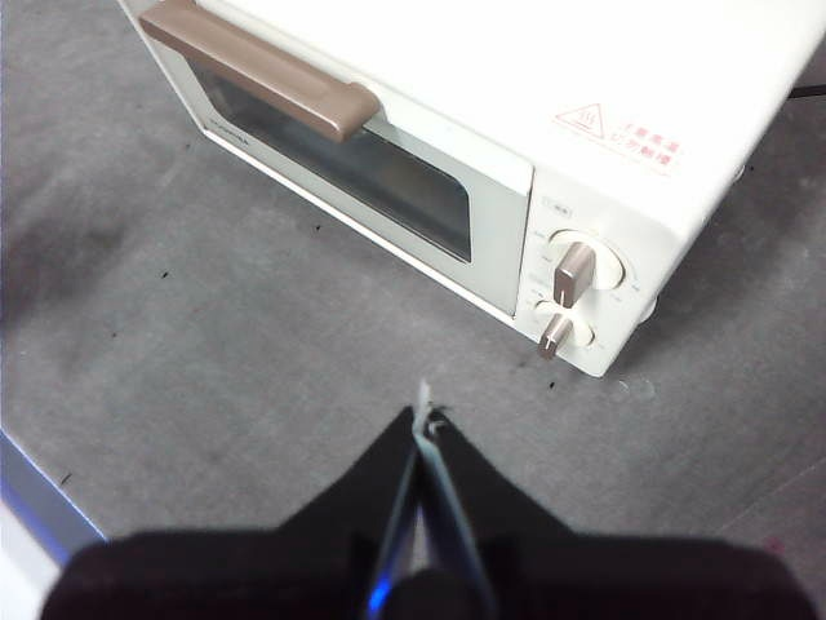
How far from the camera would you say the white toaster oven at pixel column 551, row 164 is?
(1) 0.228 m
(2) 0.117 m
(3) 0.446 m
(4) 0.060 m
(1)
